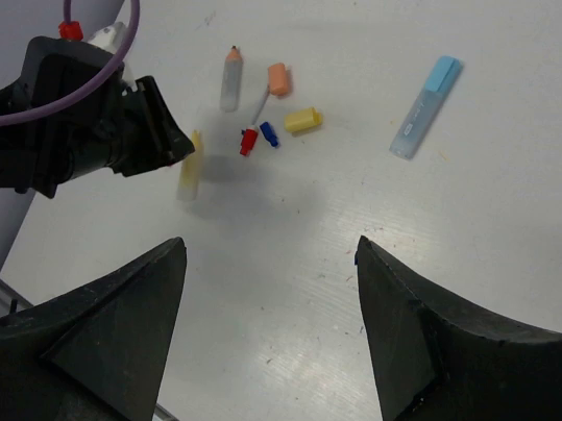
<question>depth from camera for the point at (352, 331)
Options: 24.1 centimeters | 70.3 centimeters | 41.2 centimeters | 14.1 centimeters</question>
<answer>41.2 centimeters</answer>
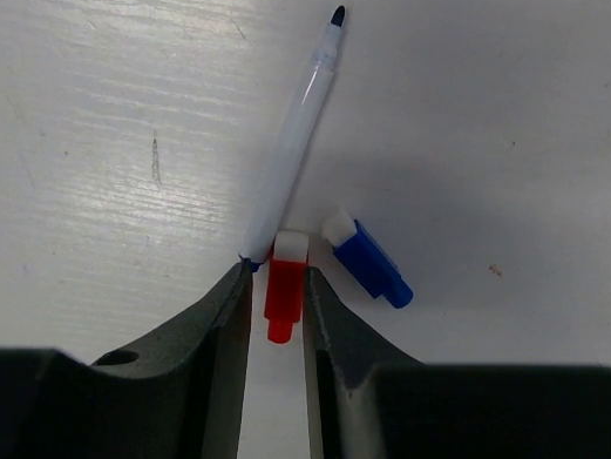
<question>depth from camera for the point at (249, 96)
Options: 30.9 centimeters | 14.3 centimeters</question>
<answer>14.3 centimeters</answer>
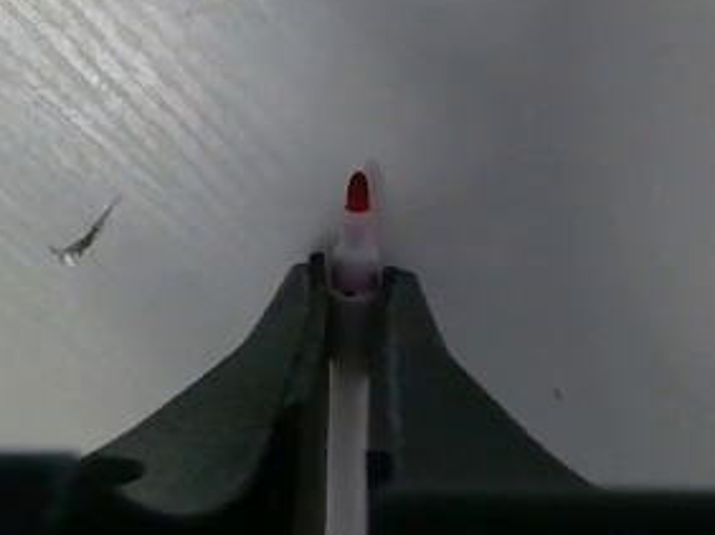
<question>depth from camera for the point at (508, 409)
Options: 33.4 centimeters | 16.2 centimeters</question>
<answer>16.2 centimeters</answer>
